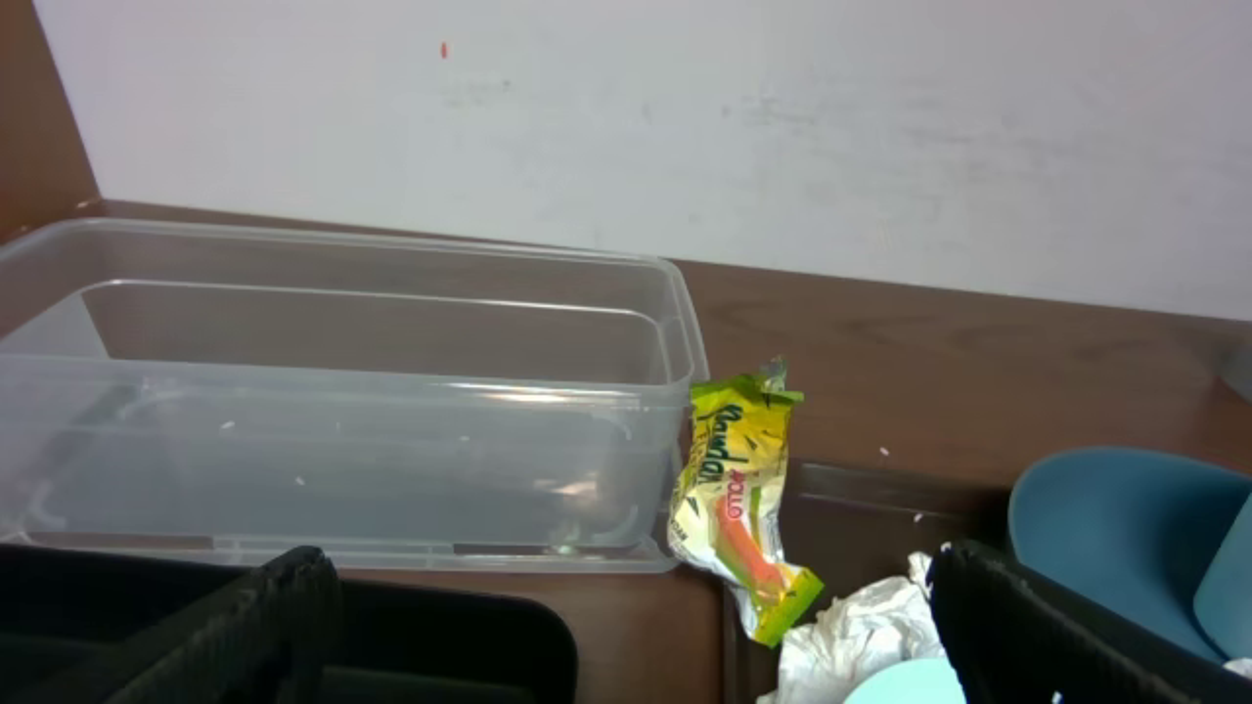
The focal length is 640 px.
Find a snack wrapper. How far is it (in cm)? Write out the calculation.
Pixel: (734, 499)
Opposite edges: (726, 379), (753, 640)
Size in the image = √((753 − 726)² + (640 − 379)²) = 262 px
Actual size ≈ 10.6 cm
Distance = focal length × actual size / size in the image = 640 × 10.6 / 262 = 25.9 cm
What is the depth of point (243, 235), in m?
0.342
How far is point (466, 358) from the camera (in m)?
0.384
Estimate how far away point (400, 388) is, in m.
0.252
